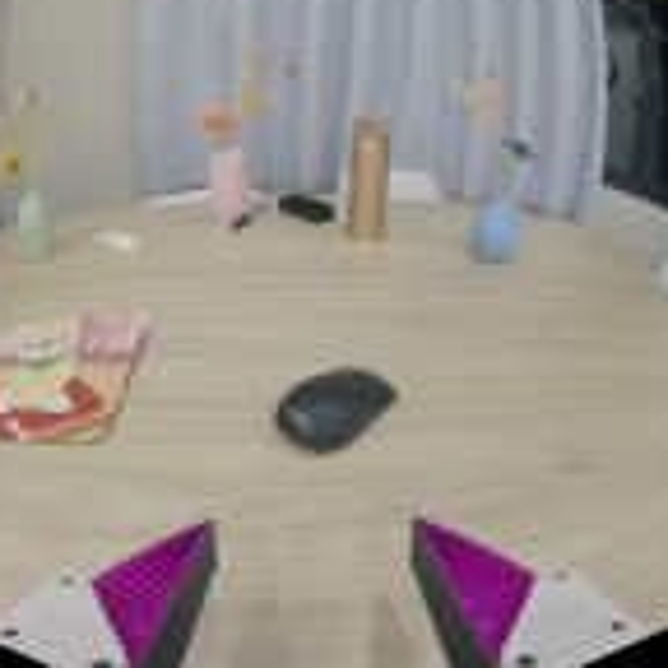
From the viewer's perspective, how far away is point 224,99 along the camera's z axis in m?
1.10

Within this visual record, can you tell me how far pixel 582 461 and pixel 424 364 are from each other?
186mm

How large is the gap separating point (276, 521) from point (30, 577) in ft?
0.60

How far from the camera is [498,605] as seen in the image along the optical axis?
3.35 inches

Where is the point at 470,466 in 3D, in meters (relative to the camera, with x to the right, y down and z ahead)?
(0.109, 0.102, 0.297)

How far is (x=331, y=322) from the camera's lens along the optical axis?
0.46m

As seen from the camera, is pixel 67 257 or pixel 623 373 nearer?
pixel 623 373

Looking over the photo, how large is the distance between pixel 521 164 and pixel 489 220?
34.84 inches

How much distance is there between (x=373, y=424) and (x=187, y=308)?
274mm

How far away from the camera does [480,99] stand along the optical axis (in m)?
1.12

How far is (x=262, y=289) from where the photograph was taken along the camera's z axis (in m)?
0.52

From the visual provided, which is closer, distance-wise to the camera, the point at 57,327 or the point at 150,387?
the point at 150,387

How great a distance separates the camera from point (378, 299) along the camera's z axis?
51.6 centimetres

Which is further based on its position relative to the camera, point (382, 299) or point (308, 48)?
point (308, 48)

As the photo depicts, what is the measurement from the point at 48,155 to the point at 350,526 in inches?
60.77

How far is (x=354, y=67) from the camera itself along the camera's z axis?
105.8cm

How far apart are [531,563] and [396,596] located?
0.10m

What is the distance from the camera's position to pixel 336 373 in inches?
13.41

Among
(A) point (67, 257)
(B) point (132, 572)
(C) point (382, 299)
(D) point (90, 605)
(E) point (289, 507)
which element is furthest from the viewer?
(A) point (67, 257)

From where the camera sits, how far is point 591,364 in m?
0.43

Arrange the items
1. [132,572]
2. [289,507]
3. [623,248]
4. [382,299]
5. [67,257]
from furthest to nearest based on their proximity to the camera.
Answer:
[623,248]
[67,257]
[382,299]
[289,507]
[132,572]

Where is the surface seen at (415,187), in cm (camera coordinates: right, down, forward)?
(27.8, -50.3, 130.8)

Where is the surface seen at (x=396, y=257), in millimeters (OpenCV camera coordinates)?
(101, -124, 642)
